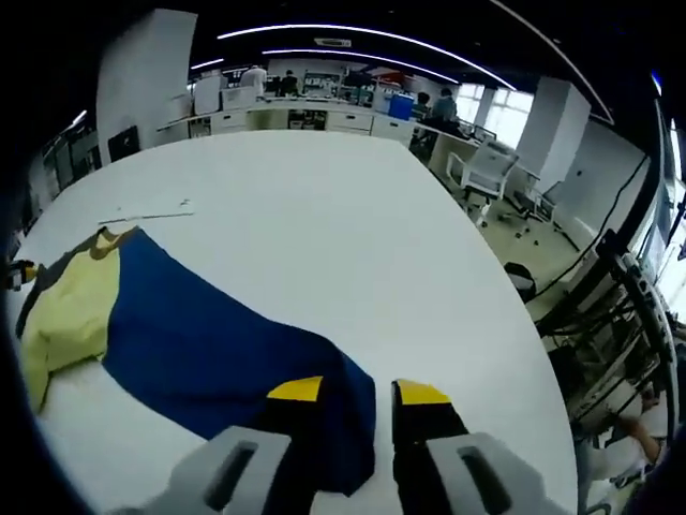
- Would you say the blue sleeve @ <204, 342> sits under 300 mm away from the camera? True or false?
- True
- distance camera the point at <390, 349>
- Approximately 174 mm
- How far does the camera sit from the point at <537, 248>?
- Approximately 2107 mm
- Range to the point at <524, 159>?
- Approximately 2659 mm
